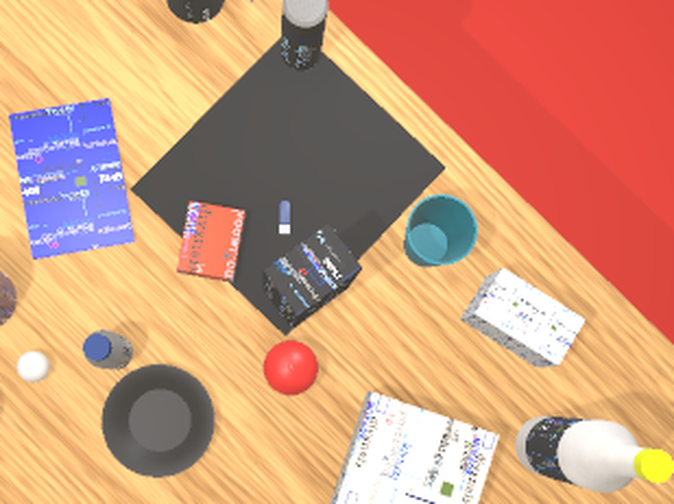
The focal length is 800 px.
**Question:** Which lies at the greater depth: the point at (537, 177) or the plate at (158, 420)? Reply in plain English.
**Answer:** Out of the point at (537, 177) and the plate at (158, 420), the one further from the camera is the point at (537, 177).

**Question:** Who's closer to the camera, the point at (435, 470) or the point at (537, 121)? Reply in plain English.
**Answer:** Looking at the point at (435, 470) and the point at (537, 121), the camera sits closer to the point at (435, 470).

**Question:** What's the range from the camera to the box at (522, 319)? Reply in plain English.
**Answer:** In this image, the depth of the box at (522, 319) is roughly 38.4 inches.

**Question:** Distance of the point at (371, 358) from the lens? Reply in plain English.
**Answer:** From the lens, the point at (371, 358) is about 40.5 inches away.

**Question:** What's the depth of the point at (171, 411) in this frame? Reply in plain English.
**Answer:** In camera coordinates, the point at (171, 411) has a depth of 39.0 inches.

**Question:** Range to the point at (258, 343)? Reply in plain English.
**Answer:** In camera coordinates, the point at (258, 343) has a depth of 40.1 inches.

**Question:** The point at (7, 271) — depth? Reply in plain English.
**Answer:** The estimated depth of the point at (7, 271) from the camera is 39.7 inches.

